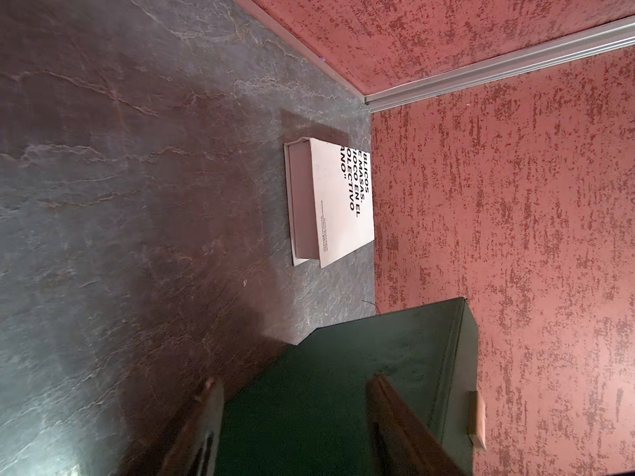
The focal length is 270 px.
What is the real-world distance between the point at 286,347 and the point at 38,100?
0.327m

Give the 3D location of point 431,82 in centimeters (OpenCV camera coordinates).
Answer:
(25.1, -32.4, 61.7)

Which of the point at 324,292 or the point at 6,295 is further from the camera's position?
the point at 324,292

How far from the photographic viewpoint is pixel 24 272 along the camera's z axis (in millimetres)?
137

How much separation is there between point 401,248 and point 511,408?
406mm

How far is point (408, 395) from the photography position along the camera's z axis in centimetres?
15.9

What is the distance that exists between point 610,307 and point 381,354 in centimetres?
60.0

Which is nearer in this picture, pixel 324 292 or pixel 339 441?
pixel 339 441

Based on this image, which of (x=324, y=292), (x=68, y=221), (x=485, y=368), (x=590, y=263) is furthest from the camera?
(x=485, y=368)

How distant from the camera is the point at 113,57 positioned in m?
0.175

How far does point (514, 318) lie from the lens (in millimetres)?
624

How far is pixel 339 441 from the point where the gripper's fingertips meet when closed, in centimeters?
7.4

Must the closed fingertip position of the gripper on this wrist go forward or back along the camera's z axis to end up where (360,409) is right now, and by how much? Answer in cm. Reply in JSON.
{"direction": "forward", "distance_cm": 6.8}

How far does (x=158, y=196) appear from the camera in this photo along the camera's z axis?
204mm

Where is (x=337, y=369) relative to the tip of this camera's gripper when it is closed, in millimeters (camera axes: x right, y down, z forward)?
(25, 52, 129)

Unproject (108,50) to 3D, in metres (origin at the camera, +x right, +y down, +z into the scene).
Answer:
(-0.145, -0.122, 0.171)

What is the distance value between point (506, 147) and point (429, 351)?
0.566 meters

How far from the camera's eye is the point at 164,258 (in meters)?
0.209

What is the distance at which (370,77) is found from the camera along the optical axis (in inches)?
23.20

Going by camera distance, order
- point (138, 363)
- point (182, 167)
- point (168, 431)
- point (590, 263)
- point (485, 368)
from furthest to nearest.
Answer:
point (485, 368), point (590, 263), point (182, 167), point (138, 363), point (168, 431)

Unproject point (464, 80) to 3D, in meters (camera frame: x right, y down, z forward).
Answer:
(0.308, -0.313, 0.597)

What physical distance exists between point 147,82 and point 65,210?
0.356 feet

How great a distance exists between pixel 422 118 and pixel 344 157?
349mm

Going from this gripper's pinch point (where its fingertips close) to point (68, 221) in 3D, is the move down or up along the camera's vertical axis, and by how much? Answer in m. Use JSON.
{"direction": "up", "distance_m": 0.059}

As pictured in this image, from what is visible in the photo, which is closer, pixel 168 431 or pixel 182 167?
pixel 168 431

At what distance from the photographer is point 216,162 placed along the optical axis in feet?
0.833

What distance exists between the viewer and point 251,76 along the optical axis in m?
0.294
